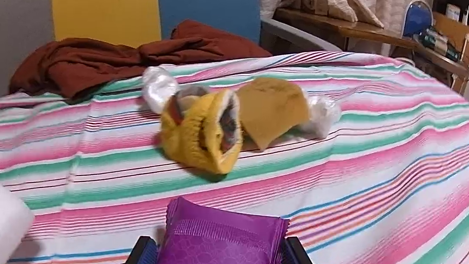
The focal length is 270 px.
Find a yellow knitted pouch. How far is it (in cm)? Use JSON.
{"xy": [203, 137], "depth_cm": 18.5}
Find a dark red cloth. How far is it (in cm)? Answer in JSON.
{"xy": [67, 67], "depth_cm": 29.7}
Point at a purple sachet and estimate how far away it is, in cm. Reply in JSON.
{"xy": [215, 254], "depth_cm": 10.2}
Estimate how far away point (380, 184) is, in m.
0.189
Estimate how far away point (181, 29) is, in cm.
57.7
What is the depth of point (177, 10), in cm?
77.4
